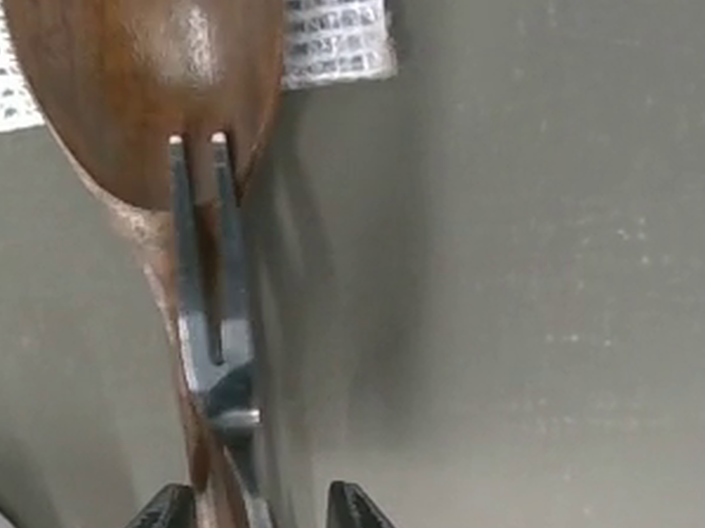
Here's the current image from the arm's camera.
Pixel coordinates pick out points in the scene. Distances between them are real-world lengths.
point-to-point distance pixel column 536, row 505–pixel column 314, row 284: 2.3 inches
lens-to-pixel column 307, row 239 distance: 5.4 inches
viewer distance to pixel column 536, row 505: 6.3 inches
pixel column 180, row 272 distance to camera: 4.9 inches
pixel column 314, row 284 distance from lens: 5.5 inches
